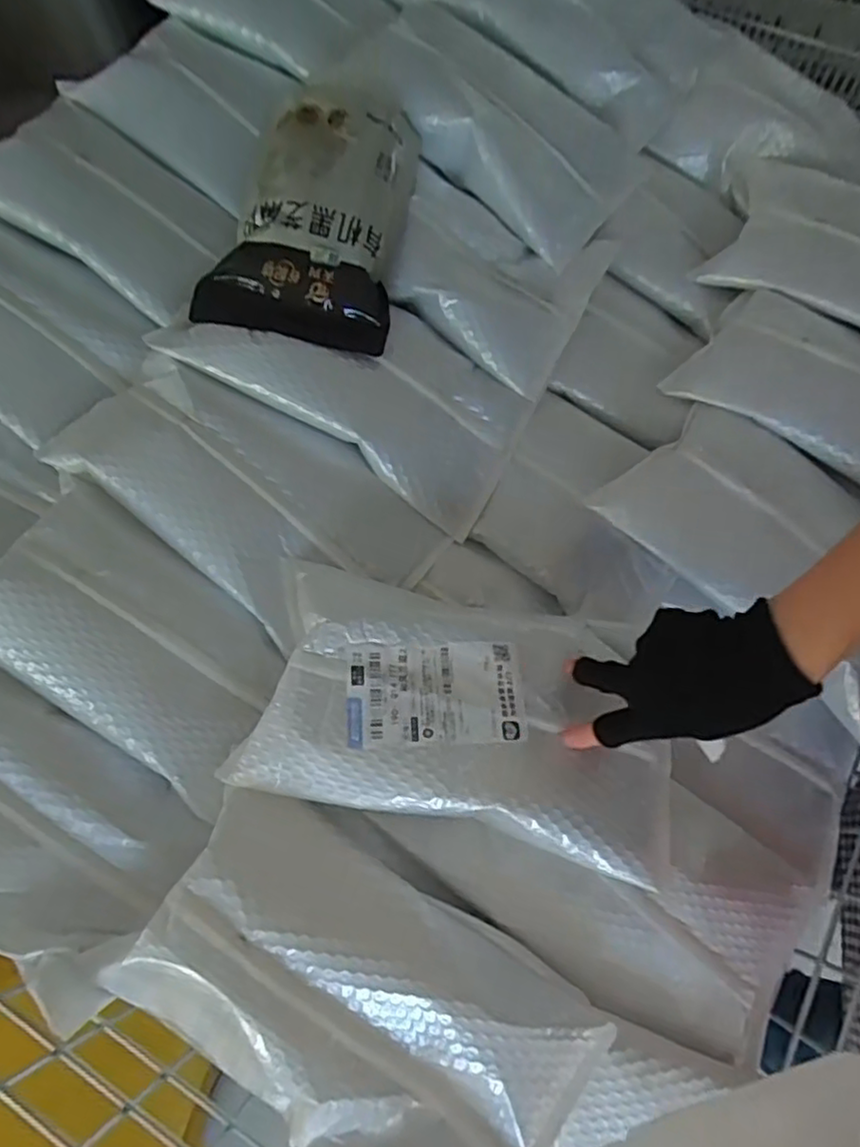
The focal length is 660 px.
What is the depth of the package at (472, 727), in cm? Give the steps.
Edges: (228, 755), (665, 868)
Physical size ≈ 34.0 cm
Size in pixels = √((665 - 228)² + (868 - 755)²) = 451 px
Depth = focal length · physical size / size in pixels = 660 · 34.0 / 451 = 49.8 cm
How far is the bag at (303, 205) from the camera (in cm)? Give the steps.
Edges: (335, 85), (286, 337)
Physical size ≈ 23.2 cm
Size in pixels = √((335 - 286)² + (337 - 85)²) = 257 px
Depth = focal length · physical size / size in pixels = 660 · 23.2 / 257 = 59.6 cm
